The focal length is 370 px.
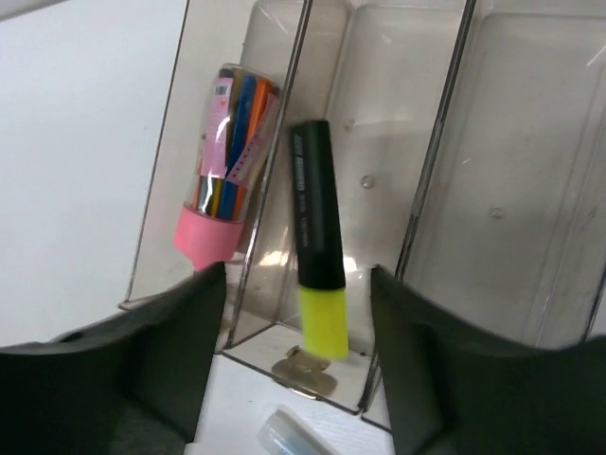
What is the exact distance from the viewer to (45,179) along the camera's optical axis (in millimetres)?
351

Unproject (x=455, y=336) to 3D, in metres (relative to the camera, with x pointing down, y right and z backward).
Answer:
(0.023, 0.030, -0.077)

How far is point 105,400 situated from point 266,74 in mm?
241

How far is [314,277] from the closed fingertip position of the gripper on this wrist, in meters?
0.02

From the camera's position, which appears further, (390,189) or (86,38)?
(86,38)

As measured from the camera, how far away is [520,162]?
0.685 ft

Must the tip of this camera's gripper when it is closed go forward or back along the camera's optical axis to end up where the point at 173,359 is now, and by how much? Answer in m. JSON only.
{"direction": "back", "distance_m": 0.054}

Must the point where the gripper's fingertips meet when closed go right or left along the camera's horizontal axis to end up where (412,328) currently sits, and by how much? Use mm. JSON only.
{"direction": "right", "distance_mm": 29}

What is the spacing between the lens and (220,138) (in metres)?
0.23

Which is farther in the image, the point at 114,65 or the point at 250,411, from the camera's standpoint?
the point at 114,65

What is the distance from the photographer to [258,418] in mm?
268

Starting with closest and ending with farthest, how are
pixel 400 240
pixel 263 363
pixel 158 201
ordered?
pixel 263 363 → pixel 400 240 → pixel 158 201

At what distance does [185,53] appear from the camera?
11.52 inches

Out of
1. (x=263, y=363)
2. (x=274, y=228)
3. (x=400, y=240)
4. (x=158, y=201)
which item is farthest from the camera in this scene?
(x=158, y=201)

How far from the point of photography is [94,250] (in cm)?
32.8

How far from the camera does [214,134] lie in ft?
0.75

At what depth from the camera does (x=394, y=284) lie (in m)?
0.12

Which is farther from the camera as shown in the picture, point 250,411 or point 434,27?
point 250,411

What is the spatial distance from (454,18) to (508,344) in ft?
0.70

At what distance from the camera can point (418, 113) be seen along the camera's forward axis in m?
0.23

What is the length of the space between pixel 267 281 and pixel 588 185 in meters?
0.20

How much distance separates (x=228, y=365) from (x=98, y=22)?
1.036ft

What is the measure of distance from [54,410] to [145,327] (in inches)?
1.07

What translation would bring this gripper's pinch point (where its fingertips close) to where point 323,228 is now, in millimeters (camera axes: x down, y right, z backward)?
(-17, 11, -17)

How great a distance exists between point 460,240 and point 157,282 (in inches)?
9.15

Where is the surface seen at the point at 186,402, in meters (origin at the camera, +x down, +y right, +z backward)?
(0.050, -0.036, -0.105)

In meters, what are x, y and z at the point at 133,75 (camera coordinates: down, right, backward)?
(-0.127, -0.151, -0.312)
